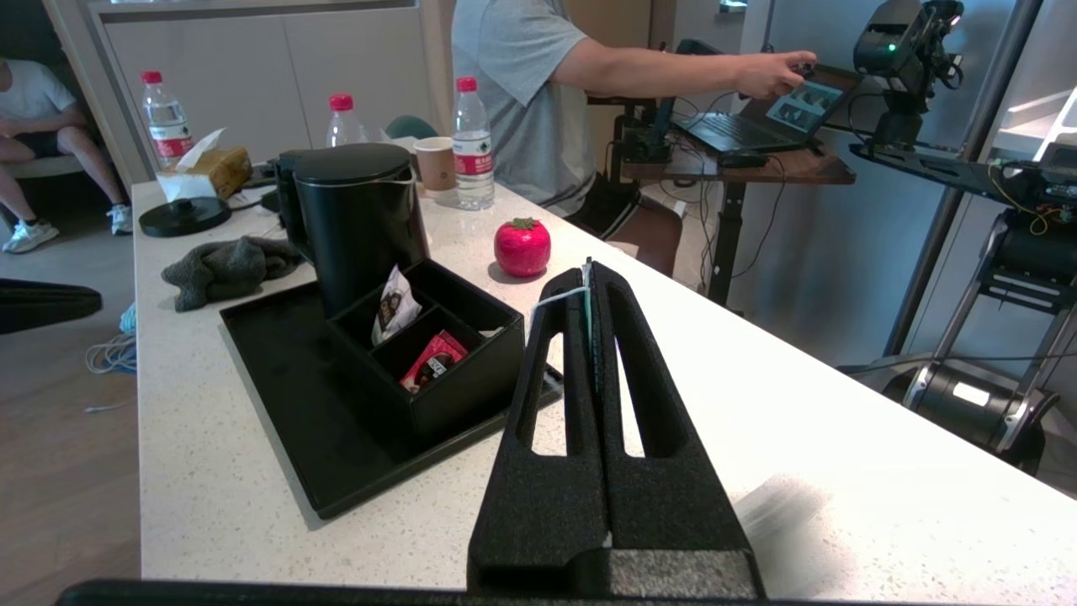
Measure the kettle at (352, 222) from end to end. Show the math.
True size ≈ 16.3 cm
Edge pixels: (339, 147), (365, 294)
Apparent size = √((365 − 339)² + (294 − 147)²) = 149 px
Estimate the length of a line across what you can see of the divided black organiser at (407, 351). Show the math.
True size ≈ 25.0 cm
Edge pixels: (268, 418), (504, 305)
Apparent size = √((504 − 268)² + (418 − 305)²) = 262 px
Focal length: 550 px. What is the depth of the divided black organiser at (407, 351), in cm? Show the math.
Depth = focal length × true size ÷ apparent size = 550 × 25.0 ÷ 262 = 52.5 cm
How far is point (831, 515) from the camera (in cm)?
40.5
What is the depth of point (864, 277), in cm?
158.1
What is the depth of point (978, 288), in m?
1.08
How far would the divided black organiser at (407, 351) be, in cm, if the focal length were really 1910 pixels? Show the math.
Depth = focal length × true size ÷ apparent size = 1910 × 25.0 ÷ 262 = 182.3 cm
